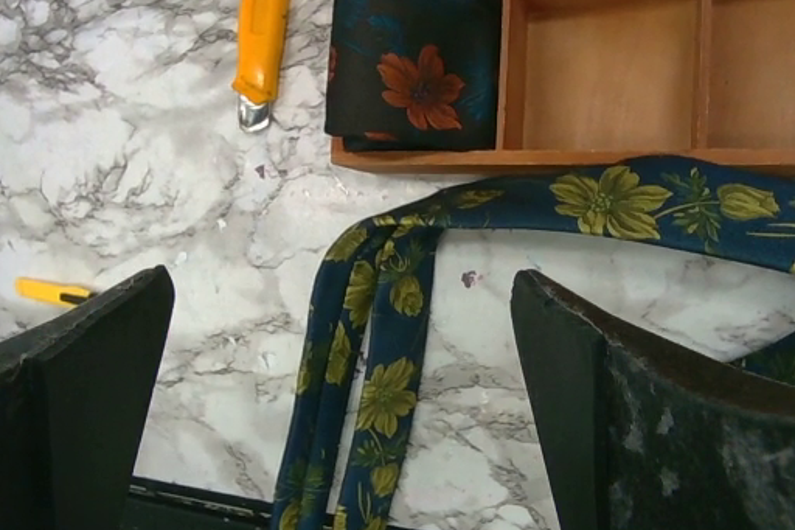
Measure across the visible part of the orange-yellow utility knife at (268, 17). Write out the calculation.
True size ≈ 2.9 cm
Endpoints: (239, 17), (286, 18)
Size in pixels = √((286 − 239)² + (18 − 17)²) = 47 px
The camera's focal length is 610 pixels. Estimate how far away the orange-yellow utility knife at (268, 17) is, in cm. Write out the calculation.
Distance = focal length × true size / size in pixels = 610 × 2.9 / 47 = 37.6 cm
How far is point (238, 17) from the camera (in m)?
0.413
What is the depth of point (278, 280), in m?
0.386
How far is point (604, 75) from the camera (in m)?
0.306
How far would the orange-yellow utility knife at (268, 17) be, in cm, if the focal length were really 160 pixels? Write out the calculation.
Distance = focal length × true size / size in pixels = 160 × 2.9 / 47 = 9.9 cm
